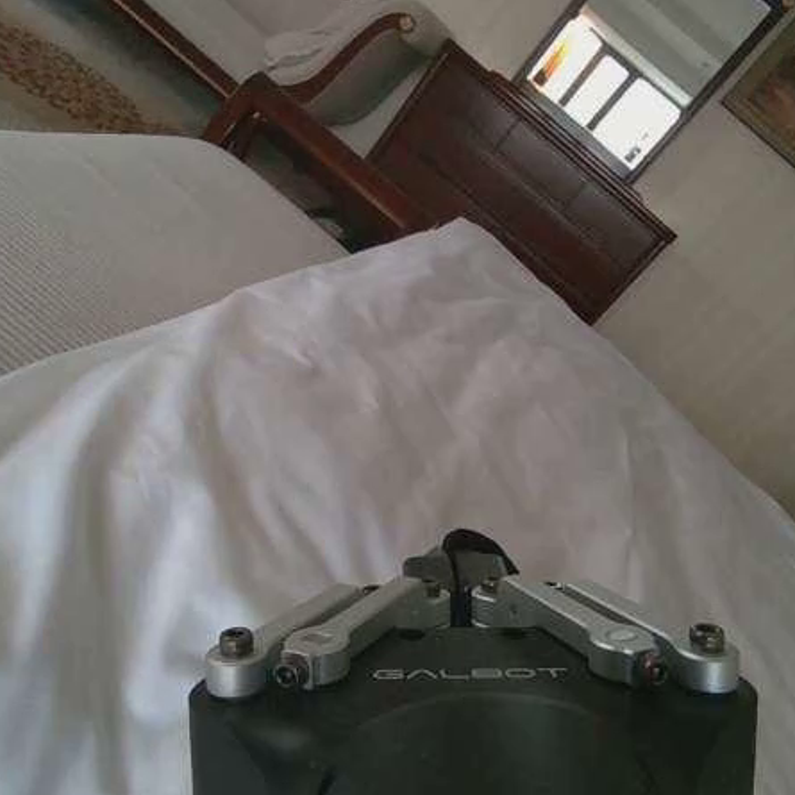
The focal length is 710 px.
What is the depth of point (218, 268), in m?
0.969
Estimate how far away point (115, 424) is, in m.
0.364
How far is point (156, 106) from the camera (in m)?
2.665
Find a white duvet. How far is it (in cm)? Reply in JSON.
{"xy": [56, 531], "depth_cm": 28.9}
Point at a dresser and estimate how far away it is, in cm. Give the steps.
Location: (472, 150)
Edges: (409, 97), (628, 281)
Size in the image = √((628 - 409)² + (281 - 97)²) = 286 px
Actual size ≈ 113.4 cm
Distance = focal length · actual size / size in the image = 710 · 113.4 / 286 = 281.5 cm
